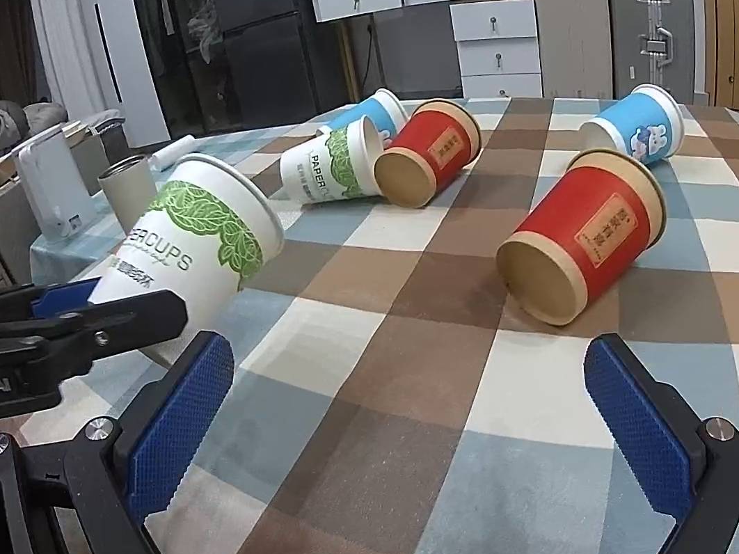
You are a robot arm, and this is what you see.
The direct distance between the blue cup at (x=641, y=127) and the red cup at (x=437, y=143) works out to 18.1 cm.
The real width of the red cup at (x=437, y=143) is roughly 6.0 cm.
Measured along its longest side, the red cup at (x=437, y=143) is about 10.8 cm.
